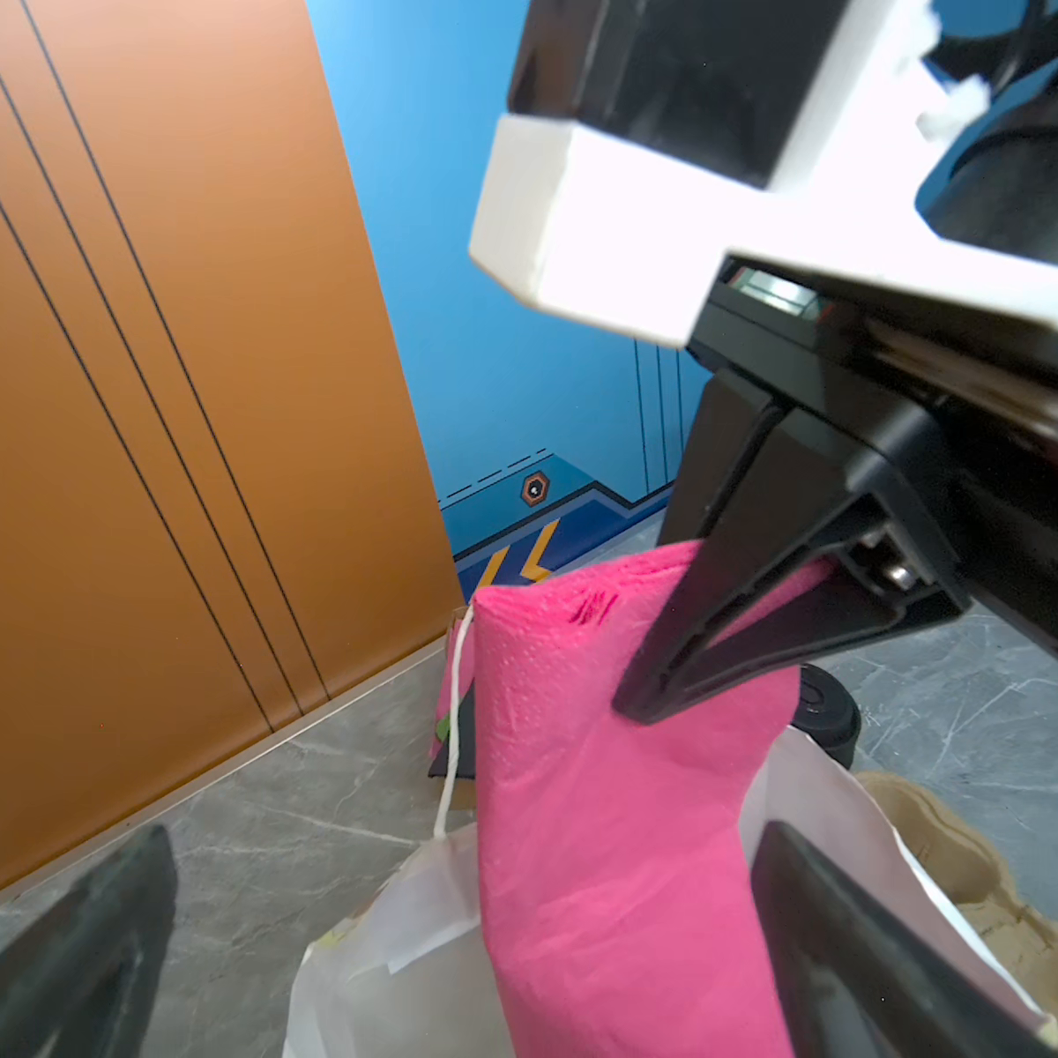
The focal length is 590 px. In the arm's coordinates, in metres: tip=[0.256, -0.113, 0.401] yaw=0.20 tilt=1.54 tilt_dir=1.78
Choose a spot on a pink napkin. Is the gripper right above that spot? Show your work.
Pink napkin: at (619, 916)
Going straight down, the gripper lands: below the image
Error right in the image ≈ 0.027 m
Error up in the image ≈ 0.043 m
Image right, in the arm's axes = (cos(yaw), sin(yaw)) = (cos(0.20), sin(0.20)) = (0.980, 0.199)
Image up, in the arm's axes = (-sin(yaw), cos(yaw)) = (-0.199, 0.980)
Move = error right × image right + error up × image up = 0.027 × (0.980, 0.199) + 0.043 × (-0.199, 0.980) = (0.018, 0.048) m
Goal = tip + move = (0.256, -0.113) + (0.018, 0.048) = (0.274, -0.065) m
Distance to move = √(0.018² + 0.048²) = 0.051 m
Lined up (within 0.02 m)? 0.051 ≥ 0.02, so no
